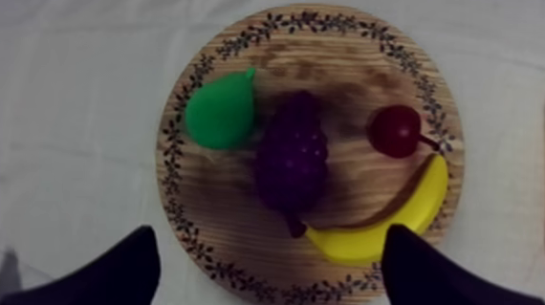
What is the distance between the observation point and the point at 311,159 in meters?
0.312

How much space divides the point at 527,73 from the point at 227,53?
1.059ft

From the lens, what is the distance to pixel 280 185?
0.311 m

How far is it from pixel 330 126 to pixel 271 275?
15.5 centimetres

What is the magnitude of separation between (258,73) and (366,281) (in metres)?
0.230

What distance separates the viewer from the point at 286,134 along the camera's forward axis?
31.6cm

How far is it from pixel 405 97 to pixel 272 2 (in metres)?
0.171

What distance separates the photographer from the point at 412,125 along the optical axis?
0.300 meters

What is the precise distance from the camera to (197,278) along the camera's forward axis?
14.42 inches

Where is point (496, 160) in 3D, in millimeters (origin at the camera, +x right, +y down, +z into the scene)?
(224, 7, 325)

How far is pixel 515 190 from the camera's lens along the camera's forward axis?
0.319m

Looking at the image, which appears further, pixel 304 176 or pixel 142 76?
pixel 142 76

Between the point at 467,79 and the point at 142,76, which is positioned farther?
the point at 142,76

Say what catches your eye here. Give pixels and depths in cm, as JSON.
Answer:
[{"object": "grapes", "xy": [293, 163], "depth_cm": 31.0}]

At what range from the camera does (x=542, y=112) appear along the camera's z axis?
0.319m

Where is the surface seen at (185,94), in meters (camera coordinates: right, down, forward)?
(-0.091, -0.060, 0.376)

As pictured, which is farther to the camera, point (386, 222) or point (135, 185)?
point (135, 185)

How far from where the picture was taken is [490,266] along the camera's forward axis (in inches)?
12.48
